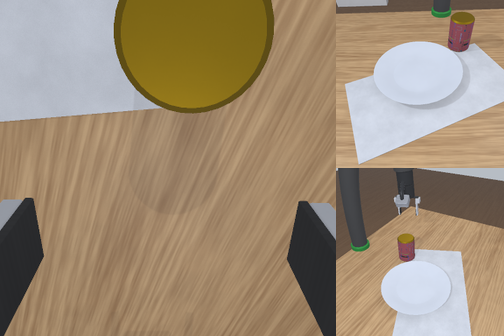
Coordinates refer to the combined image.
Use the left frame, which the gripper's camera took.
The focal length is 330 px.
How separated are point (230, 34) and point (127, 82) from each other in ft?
0.447

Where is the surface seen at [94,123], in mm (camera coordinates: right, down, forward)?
(-64, -39, 290)

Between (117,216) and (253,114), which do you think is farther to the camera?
(117,216)

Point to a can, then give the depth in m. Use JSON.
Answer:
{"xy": [192, 49], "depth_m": 0.154}

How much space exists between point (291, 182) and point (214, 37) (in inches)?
7.69

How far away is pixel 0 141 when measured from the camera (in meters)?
0.302

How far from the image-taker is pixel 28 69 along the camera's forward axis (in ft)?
0.887

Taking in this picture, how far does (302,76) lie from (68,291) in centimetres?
32.9

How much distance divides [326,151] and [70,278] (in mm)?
296

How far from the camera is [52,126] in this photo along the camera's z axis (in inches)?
11.54

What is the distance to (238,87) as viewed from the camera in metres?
0.161

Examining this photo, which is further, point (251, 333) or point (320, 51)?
point (251, 333)

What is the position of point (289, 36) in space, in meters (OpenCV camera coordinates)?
(0.091, -0.099, 0.253)

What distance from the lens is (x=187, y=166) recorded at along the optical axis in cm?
30.5

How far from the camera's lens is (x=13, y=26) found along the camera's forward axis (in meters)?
0.256

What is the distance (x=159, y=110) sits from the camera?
283mm

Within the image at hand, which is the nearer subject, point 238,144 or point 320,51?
point 320,51

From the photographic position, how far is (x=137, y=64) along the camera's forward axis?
15.8 cm
